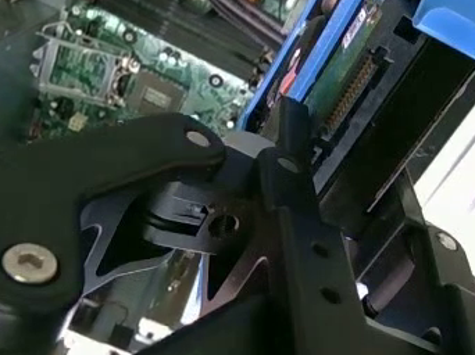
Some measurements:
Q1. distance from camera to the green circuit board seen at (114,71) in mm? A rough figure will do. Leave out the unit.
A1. 437

